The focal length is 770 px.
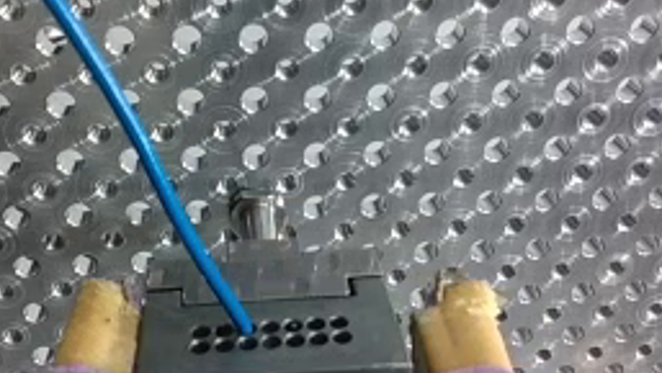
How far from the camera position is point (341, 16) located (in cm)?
23.3

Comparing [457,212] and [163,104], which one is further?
[457,212]

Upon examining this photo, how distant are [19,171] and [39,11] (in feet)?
0.17

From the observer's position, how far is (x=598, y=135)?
26.3cm

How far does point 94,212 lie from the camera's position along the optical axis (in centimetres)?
25.4

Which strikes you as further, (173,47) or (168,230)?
(168,230)

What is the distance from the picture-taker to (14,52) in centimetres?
22.5

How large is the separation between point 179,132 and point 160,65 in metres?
0.02

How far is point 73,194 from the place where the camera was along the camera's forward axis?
9.83 inches

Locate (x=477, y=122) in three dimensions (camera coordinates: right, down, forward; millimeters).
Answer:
(47, -21, 255)

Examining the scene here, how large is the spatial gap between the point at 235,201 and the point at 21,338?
0.10m

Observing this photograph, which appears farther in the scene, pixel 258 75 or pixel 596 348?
pixel 596 348

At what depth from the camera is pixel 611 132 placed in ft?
0.86

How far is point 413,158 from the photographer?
0.849ft

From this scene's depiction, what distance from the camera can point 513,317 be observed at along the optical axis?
0.30 metres

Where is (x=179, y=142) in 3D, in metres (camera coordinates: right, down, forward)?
(-0.049, -0.014, 0.246)

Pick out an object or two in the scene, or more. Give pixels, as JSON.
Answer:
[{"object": "connector", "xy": [282, 338]}]

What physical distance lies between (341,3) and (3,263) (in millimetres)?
143
